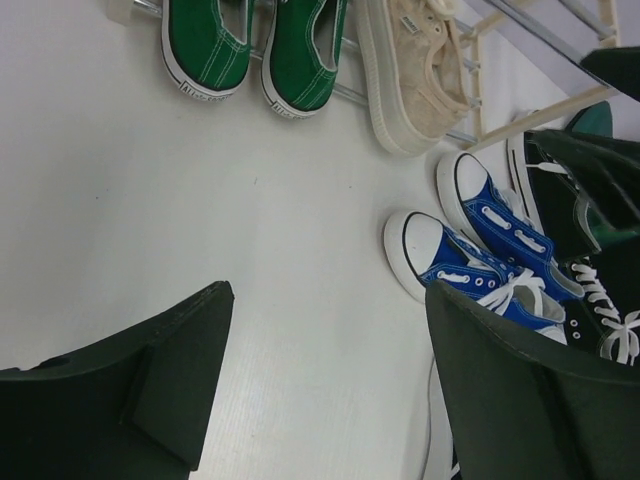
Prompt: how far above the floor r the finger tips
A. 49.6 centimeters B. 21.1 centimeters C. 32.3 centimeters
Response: B

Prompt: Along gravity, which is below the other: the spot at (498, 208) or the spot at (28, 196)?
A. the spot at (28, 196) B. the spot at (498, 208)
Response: A

